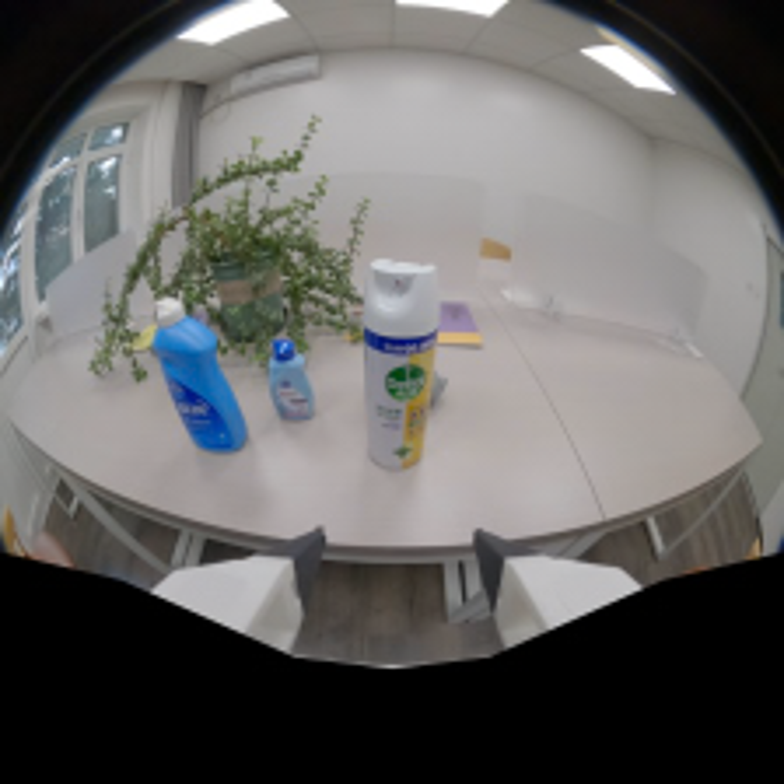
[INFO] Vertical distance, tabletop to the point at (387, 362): 14.0cm
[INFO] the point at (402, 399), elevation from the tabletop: 10.2cm
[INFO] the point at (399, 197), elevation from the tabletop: 25.4cm
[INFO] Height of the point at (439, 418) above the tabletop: 0.0cm
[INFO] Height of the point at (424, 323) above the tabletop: 17.4cm
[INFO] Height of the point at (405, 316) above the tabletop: 18.1cm
